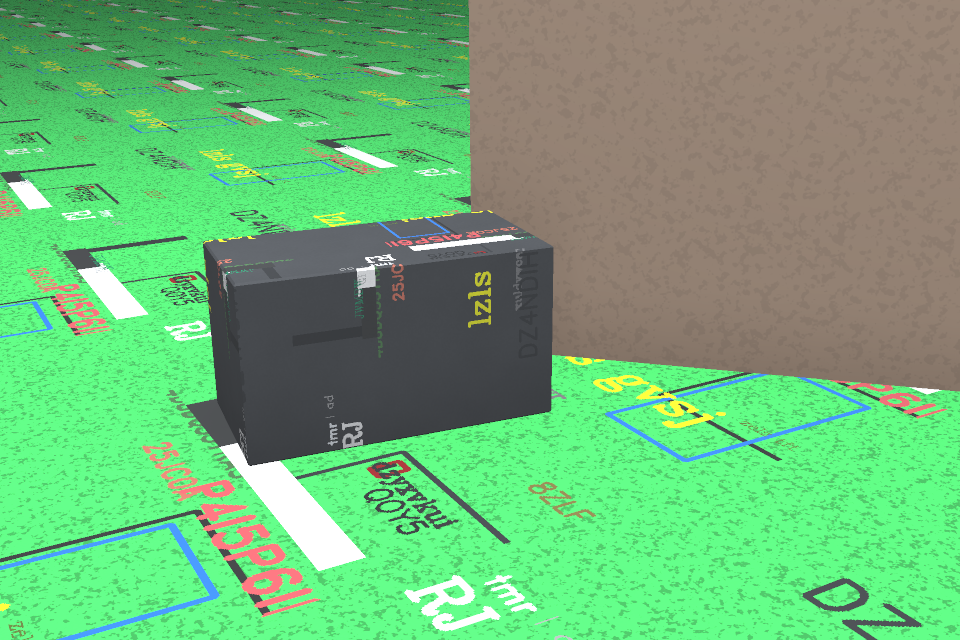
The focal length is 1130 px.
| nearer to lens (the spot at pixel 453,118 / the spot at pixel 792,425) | The spot at pixel 792,425 |
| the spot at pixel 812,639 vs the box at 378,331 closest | The spot at pixel 812,639 |
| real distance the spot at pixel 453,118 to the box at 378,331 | 78.1 cm |
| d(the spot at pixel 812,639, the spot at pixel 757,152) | 22.6 cm |
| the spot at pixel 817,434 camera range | 44.5 cm |
